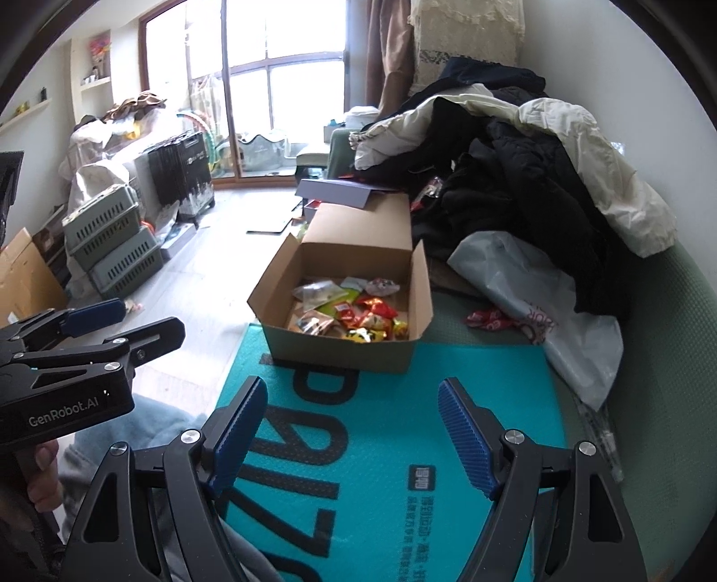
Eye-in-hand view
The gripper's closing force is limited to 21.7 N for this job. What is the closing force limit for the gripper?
21.7 N
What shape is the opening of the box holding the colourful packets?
Roughly rectangular
Is the camera closer to the open cardboard box at 341,354 than to the red packet at 486,320?
Yes.
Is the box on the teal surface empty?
No, it isn't
Tell me: the grey plastic bag at 538,291 or the teal padded mailer at 395,425, which is nearer the camera?
The teal padded mailer.
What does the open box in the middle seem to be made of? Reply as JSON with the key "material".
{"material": "cardboard"}
